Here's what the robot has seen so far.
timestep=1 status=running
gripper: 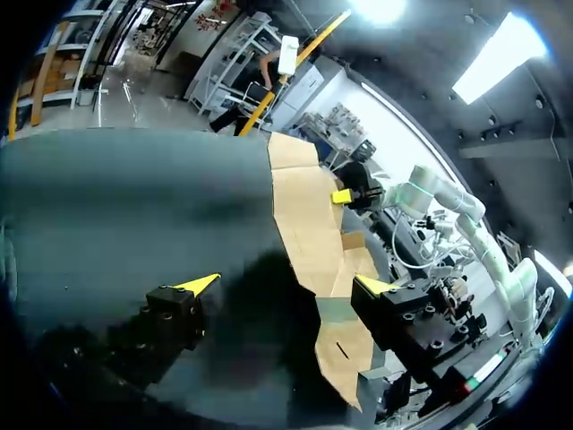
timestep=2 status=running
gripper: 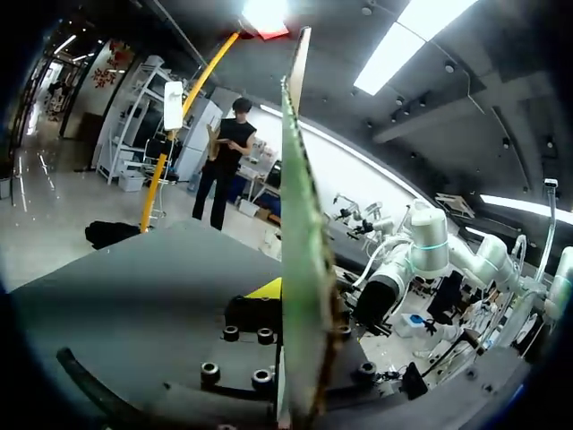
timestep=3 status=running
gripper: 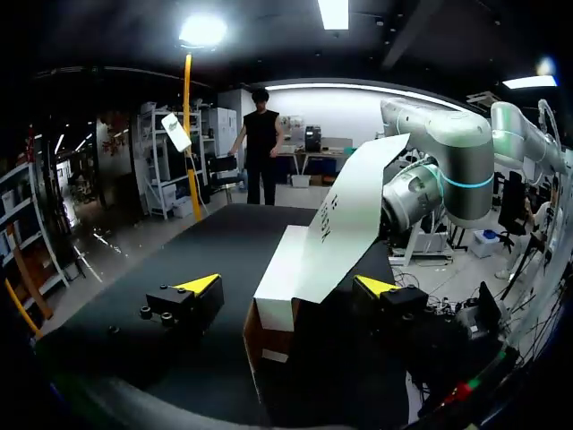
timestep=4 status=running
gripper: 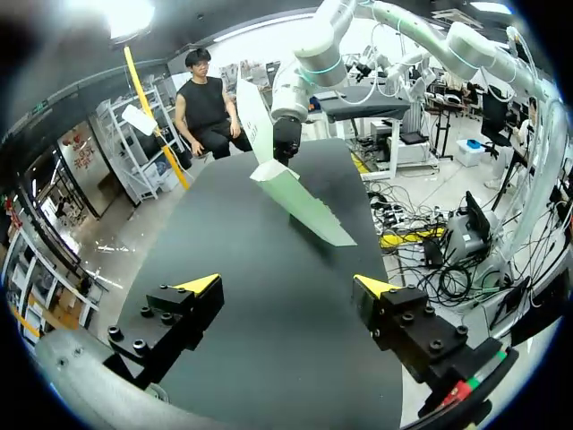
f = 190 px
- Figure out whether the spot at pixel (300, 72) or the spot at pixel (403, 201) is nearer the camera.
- The spot at pixel (300, 72)
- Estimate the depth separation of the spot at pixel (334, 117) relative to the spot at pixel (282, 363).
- About 3.2 ft
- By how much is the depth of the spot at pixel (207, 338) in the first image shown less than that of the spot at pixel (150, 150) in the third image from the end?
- 3.9 ft
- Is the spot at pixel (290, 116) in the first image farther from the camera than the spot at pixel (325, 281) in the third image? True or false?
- True
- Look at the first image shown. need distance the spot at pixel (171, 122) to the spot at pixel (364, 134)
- About 13.9 ft
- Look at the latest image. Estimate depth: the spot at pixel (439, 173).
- About 5.1 ft
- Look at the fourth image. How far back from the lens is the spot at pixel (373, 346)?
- About 0.7 ft
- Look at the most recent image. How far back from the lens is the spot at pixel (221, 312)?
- About 1.0 ft
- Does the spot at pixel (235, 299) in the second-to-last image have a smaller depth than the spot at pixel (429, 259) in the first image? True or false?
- True
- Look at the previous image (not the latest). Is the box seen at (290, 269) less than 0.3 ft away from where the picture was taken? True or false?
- False
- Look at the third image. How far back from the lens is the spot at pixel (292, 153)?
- About 14.3 ft
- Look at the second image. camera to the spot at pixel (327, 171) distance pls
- About 15.6 ft
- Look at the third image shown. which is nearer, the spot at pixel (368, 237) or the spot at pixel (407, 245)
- The spot at pixel (368, 237)
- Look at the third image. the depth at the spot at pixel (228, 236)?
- About 1.9 ft
